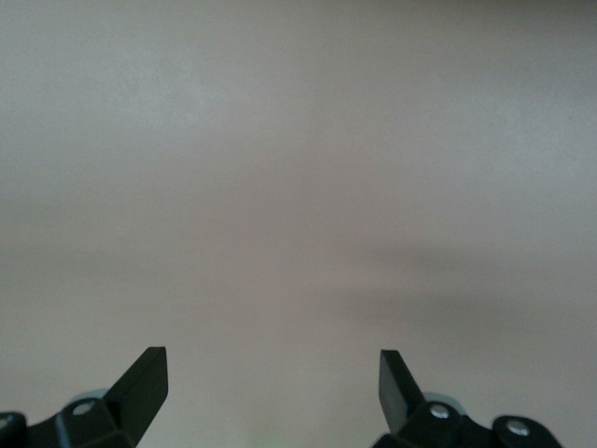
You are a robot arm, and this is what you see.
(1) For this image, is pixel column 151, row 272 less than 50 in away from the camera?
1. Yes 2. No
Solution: 1. Yes
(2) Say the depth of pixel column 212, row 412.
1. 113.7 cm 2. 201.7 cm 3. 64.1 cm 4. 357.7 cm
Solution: 3. 64.1 cm
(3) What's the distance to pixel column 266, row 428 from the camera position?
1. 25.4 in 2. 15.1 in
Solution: 1. 25.4 in
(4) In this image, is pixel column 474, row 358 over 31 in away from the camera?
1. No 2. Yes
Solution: 1. No
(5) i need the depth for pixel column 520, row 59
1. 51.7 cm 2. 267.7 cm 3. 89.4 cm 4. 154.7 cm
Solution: 1. 51.7 cm
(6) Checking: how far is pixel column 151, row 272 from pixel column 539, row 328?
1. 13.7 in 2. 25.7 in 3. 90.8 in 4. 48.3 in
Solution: 2. 25.7 in
